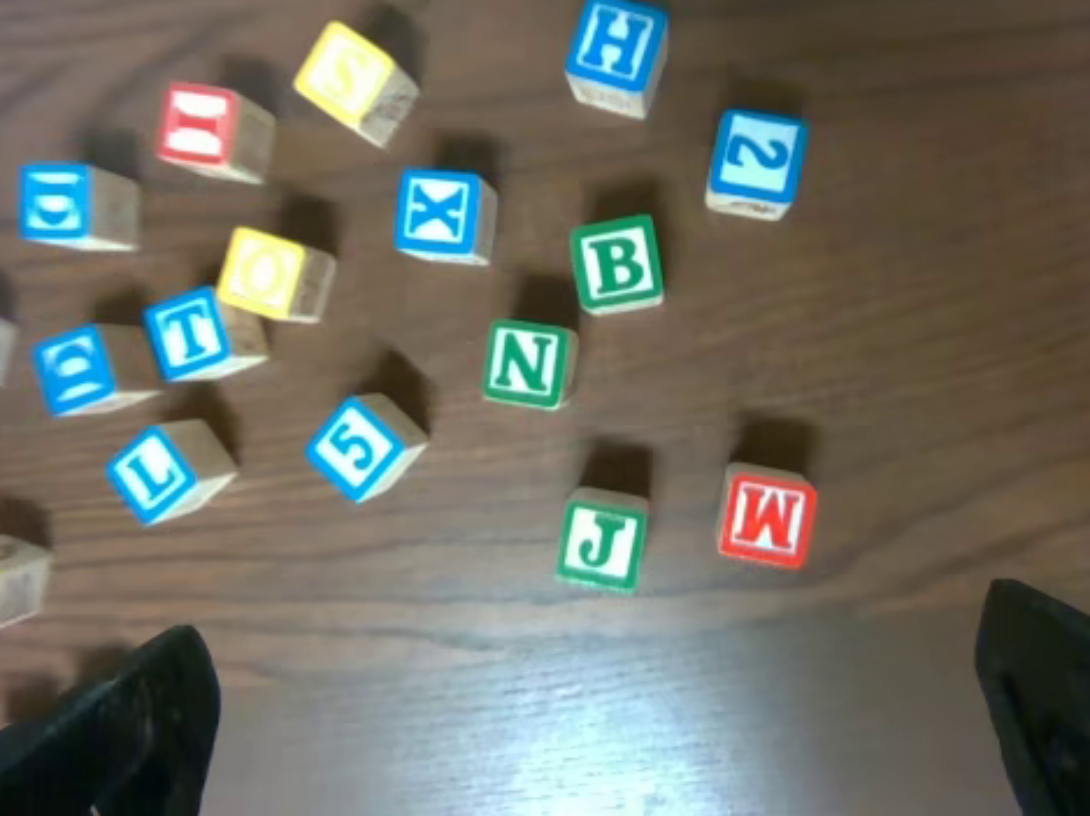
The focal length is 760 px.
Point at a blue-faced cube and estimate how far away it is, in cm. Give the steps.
Position in the image: (617, 52)
Endpoints: (573, 43), (661, 68)
Size in the image = √((661 - 573)² + (68 - 43)²) = 91 px
Actual size ≈ 3.3 cm
Distance = focal length × actual size / size in the image = 760 × 3.3 / 91 = 27.6 cm
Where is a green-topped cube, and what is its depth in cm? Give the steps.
Position in the image: (528, 352)
Endpoints: (486, 357), (570, 371)
Size in the image = √((570 - 486)² + (371 - 357)²) = 85 px
Actual size ≈ 3.2 cm
Distance = focal length × actual size / size in the image = 760 × 3.2 / 85 = 28.6 cm
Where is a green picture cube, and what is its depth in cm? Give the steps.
Position in the image: (617, 254)
Endpoints: (609, 221), (625, 310)
Size in the image = √((625 - 609)² + (310 - 221)²) = 90 px
Actual size ≈ 3.2 cm
Distance = focal length × actual size / size in the image = 760 × 3.2 / 90 = 27.0 cm
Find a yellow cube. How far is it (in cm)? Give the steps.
Position in the image: (277, 270)
Endpoints: (264, 314), (287, 243)
Size in the image = √((287 - 264)² + (314 - 243)²) = 75 px
Actual size ≈ 2.9 cm
Distance = focal length × actual size / size in the image = 760 × 2.9 / 75 = 29.4 cm
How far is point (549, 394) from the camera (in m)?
0.275
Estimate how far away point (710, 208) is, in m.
0.295
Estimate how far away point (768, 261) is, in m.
0.293
